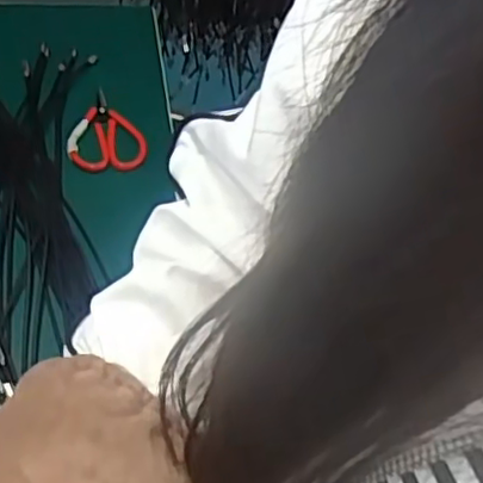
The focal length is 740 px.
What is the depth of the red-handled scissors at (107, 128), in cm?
80.2
